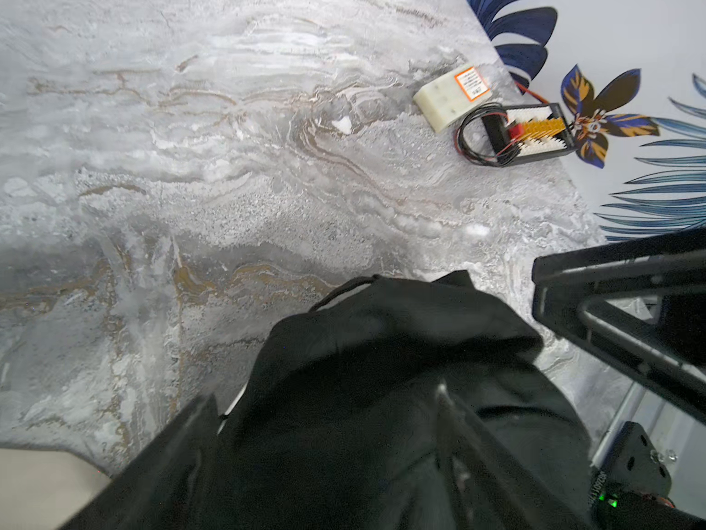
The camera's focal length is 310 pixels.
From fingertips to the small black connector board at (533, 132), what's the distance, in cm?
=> 41.1cm.
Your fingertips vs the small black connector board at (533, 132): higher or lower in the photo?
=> Lower.
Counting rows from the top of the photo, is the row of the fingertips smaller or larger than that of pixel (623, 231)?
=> Larger.
